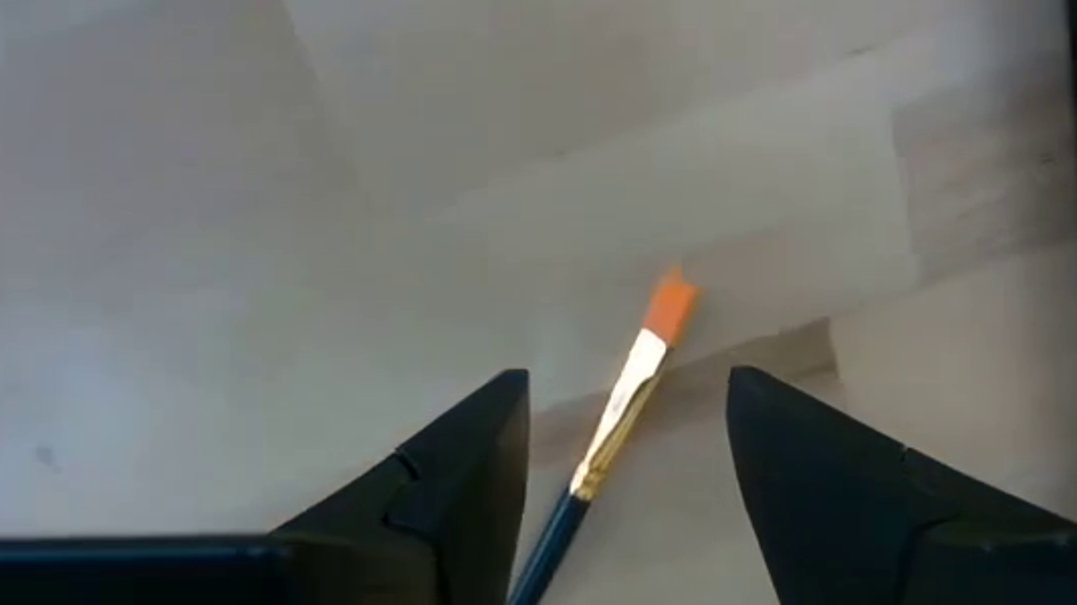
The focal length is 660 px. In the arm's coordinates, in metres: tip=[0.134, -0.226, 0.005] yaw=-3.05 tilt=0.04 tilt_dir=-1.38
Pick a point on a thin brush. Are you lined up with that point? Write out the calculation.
Thin brush: pixel (616, 422)
Where the gripper would land: (638, 362)
Offset right in the image ≈ -0.004 m
Offset up in the image ≈ -0.013 m
Image right, in the arm's axes = (cos(yaw), sin(yaw)) = (cos(-3.05), sin(-3.05)) = (-0.996, -0.091)
Image up, in the arm's axes = (-sin(yaw), cos(yaw)) = (0.091, -0.996)
Move = offset right * image right + offset up * image up = -0.004 * (-0.996, -0.091) + (-0.013) * (0.091, -0.996) = (0.003, 0.013) m
Goal = tip + move = (0.134, -0.226) + (0.003, 0.013) = (0.137, -0.213) m
Length of the move = sqrt(0.003^2 + 0.013^2) = 0.013 m
Lined up (within 0.02 m)? 0.013 < 0.02, so yes
